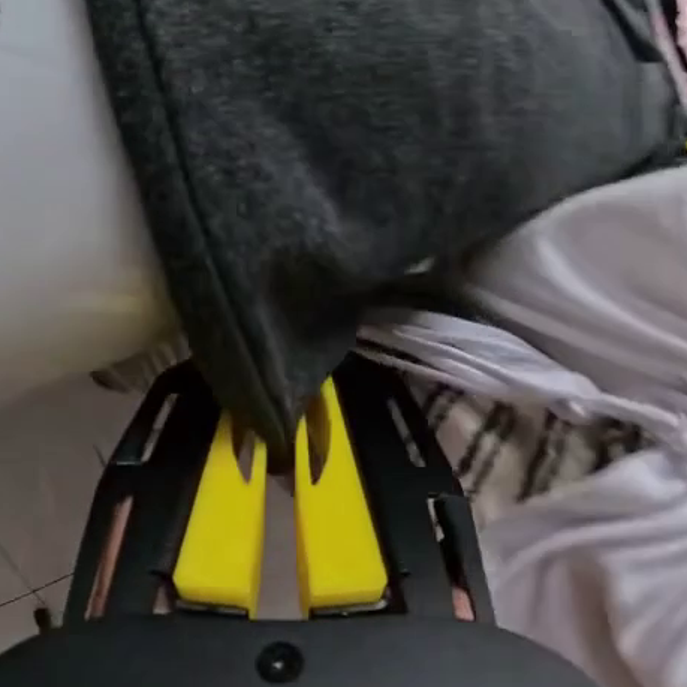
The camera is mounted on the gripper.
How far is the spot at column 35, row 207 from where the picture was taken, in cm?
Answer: 6.2 centimeters
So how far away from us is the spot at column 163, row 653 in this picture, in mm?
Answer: 44 millimeters
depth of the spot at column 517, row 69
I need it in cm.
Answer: 14.1 centimeters
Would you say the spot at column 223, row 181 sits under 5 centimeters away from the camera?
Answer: no
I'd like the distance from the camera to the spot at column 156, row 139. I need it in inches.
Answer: 2.7 inches
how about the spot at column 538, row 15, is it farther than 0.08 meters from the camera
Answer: yes
